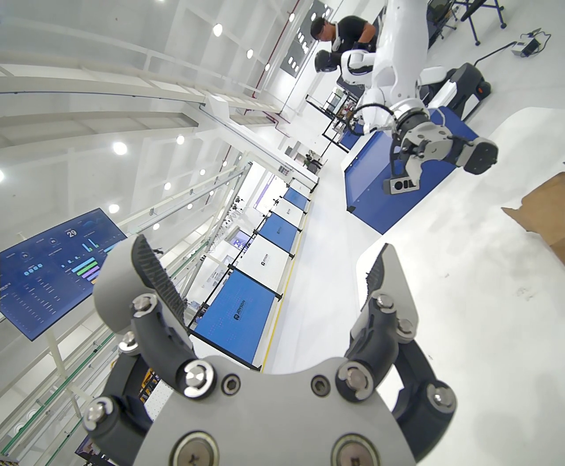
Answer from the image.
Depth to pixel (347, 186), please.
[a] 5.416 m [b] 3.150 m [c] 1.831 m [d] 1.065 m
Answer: d
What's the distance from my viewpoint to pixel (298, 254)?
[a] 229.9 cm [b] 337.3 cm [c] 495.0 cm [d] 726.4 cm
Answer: c
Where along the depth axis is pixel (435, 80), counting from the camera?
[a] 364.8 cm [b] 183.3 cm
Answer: b
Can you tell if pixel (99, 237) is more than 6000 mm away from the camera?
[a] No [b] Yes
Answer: a
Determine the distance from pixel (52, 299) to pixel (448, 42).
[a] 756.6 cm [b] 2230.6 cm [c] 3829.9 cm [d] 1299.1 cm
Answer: a
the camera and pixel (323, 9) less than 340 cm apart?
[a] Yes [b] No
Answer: b
